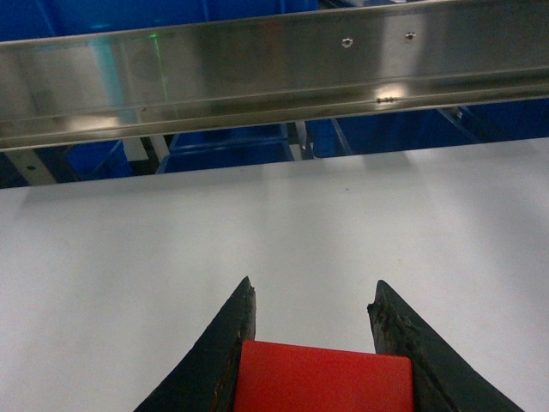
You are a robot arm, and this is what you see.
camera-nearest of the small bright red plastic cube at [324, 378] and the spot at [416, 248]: the small bright red plastic cube at [324, 378]
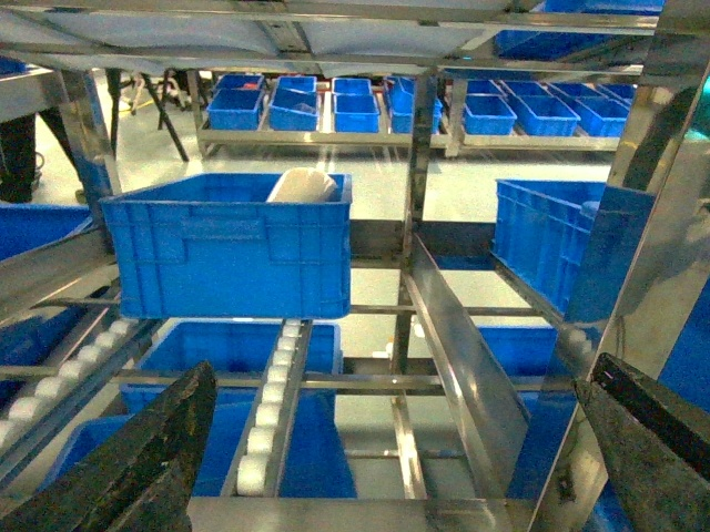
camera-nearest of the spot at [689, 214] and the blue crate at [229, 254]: the spot at [689, 214]
